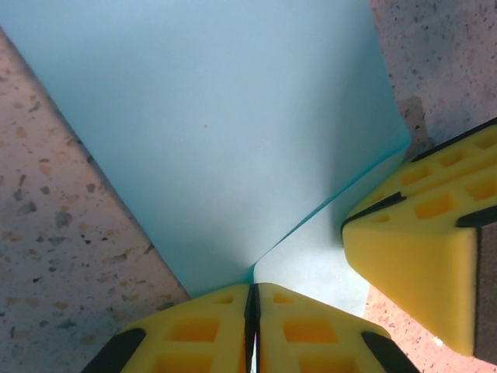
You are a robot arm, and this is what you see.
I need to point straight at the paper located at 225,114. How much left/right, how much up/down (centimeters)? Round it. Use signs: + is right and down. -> (-1, -5)
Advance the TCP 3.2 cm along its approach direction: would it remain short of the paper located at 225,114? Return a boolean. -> False
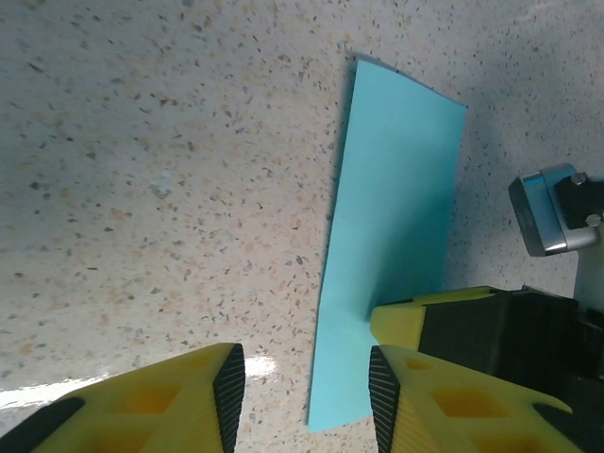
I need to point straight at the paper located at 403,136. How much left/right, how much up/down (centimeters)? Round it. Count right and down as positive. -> (5, -2)
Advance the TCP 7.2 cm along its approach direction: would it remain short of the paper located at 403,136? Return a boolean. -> True
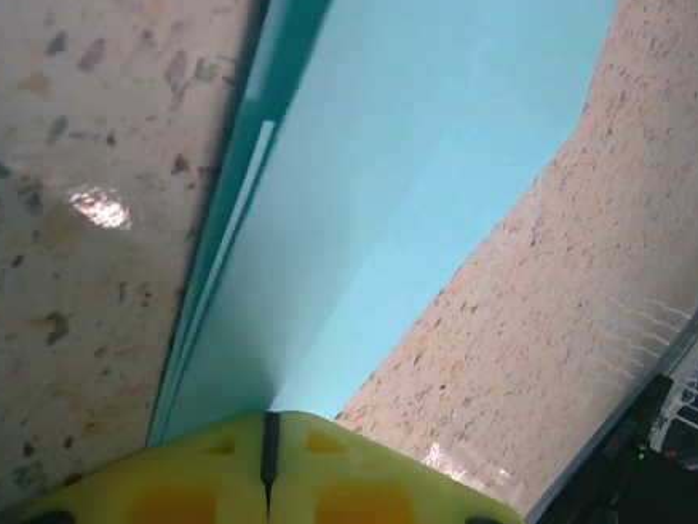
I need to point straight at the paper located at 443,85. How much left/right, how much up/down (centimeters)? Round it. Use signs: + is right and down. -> (2, -5)
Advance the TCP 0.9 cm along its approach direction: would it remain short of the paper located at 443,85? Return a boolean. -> True
